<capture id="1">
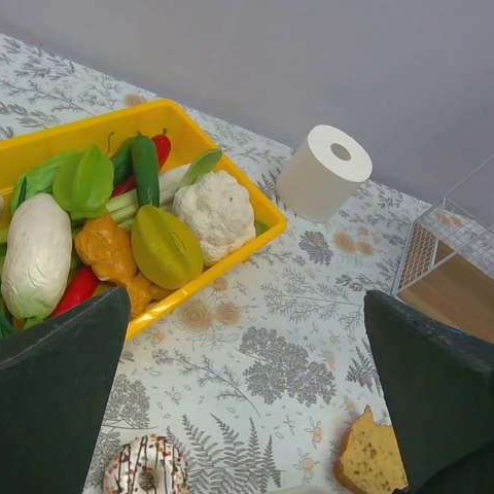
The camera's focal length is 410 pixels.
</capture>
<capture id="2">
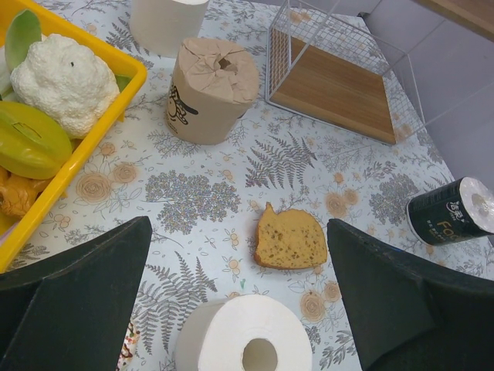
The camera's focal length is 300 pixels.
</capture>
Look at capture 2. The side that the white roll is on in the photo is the left.
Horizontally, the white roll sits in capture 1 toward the right.
